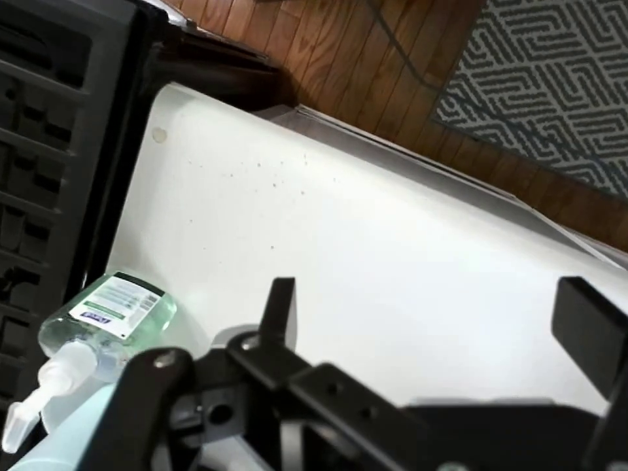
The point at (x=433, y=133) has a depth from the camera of 134 cm.
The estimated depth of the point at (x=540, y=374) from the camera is 46 cm.
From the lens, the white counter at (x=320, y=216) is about 42 cm away.
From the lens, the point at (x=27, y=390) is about 46 cm away.
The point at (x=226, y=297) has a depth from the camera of 46 cm.
